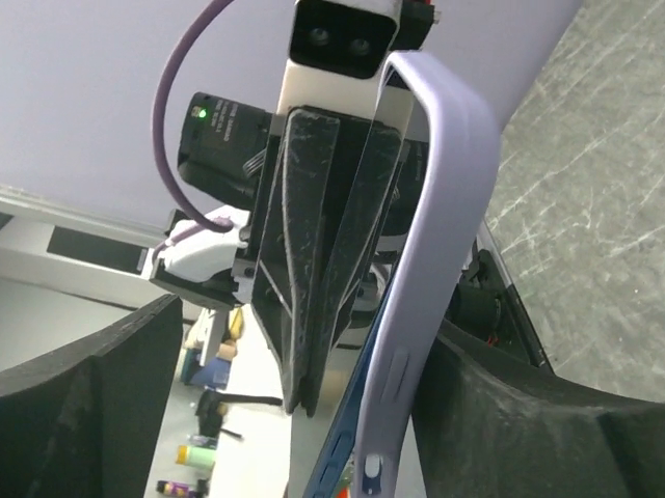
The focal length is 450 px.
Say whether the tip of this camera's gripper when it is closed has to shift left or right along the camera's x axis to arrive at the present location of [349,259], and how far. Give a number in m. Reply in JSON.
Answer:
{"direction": "right", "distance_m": 0.022}

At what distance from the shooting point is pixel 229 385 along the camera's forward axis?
2.915m

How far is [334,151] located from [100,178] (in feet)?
2.351

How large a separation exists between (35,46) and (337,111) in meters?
0.656

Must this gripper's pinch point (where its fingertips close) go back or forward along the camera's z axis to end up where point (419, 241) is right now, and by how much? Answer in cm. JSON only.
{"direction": "back", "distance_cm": 6.4}

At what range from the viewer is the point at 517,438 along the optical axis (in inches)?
2.48

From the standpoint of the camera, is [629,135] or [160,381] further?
[629,135]

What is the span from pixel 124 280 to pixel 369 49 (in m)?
3.471

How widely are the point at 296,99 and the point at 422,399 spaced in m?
0.153

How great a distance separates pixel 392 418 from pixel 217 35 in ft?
2.141

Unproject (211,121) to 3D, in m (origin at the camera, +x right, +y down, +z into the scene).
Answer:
(-0.076, -0.079, 0.275)

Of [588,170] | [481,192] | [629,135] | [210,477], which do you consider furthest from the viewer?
[210,477]

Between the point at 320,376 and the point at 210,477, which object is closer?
the point at 320,376

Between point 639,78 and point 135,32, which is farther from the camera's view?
point 135,32

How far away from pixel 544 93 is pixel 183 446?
103.29 inches

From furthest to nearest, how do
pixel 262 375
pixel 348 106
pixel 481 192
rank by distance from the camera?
pixel 262 375
pixel 348 106
pixel 481 192

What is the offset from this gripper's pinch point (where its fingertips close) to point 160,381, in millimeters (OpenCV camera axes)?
(-33, 19, -26)

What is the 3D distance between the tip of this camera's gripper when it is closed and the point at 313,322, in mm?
32

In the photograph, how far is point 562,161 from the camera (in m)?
0.542

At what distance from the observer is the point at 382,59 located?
19.9cm

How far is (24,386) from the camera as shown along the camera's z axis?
6.9 centimetres

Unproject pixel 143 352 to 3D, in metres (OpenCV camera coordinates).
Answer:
(-0.047, 0.026, 0.109)

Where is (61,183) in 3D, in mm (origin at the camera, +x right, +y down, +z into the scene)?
(-490, -119, 781)

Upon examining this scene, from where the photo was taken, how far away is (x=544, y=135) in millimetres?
586

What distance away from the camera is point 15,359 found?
2.882 m

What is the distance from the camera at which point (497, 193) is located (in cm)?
66.0

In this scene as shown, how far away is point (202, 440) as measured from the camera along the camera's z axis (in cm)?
263.2
